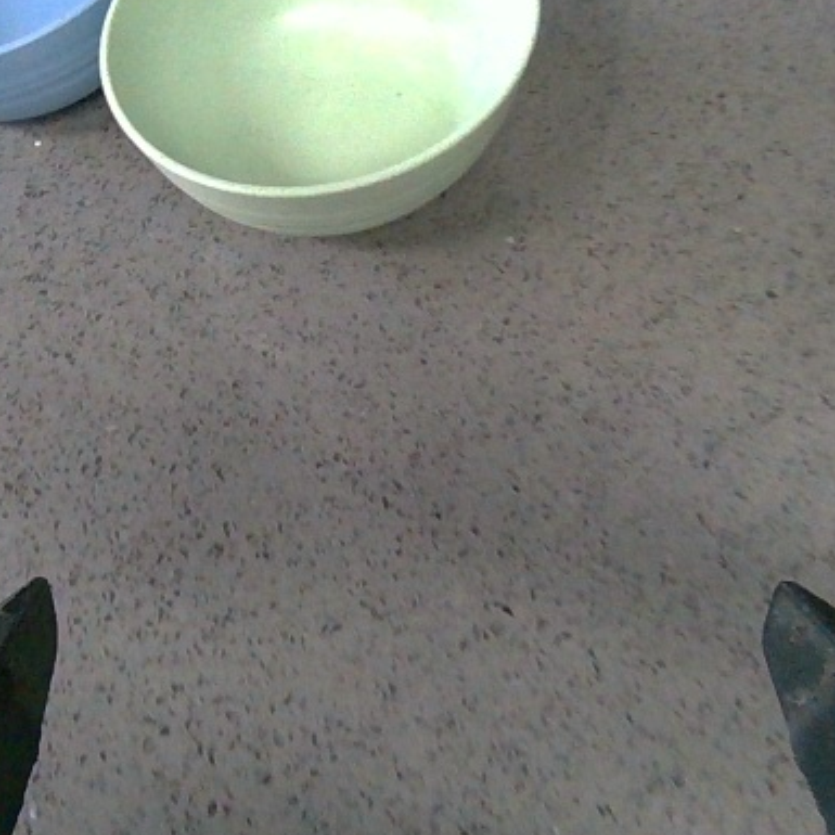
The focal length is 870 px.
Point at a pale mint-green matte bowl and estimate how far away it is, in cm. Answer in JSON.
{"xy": [315, 46], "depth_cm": 32.0}
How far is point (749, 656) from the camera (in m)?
0.224
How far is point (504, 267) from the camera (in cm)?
28.0
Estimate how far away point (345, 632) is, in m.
0.243
